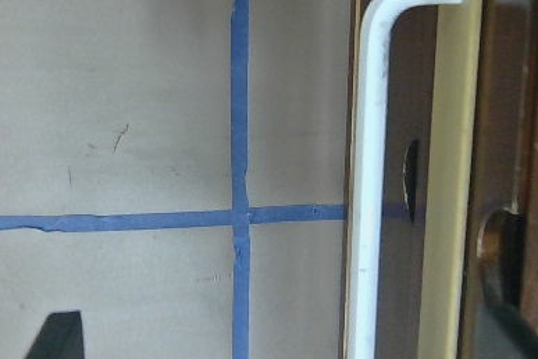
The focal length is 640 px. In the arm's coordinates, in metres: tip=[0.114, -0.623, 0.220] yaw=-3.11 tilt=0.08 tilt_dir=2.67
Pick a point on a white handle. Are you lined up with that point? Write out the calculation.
White handle: pixel (359, 349)
Spot straight below the gripper: (224, 133)
Error right in the image: about 0.039 m
Error up in the image: about -0.048 m
Image right, in the arm's axes = (cos(yaw), sin(yaw)) = (cos(-3.11), sin(-3.11)) = (-1.000, -0.032)
Image up, in the arm's axes = (-sin(yaw), cos(yaw)) = (0.032, -1.000)
Move = error right * image right + error up * image up = 0.039 * (-1.000, -0.032) + (-0.048) * (0.032, -1.000) = (-0.041, 0.047) m
New position = tip + move = (0.114, -0.623) + (-0.041, 0.047) = (0.073, -0.576) m
Distance to move = sqrt((-0.041)^2 + 0.047^2) = 0.062 m
Lined up (within 0.02 m)? 0.062 >= 0.02, so no
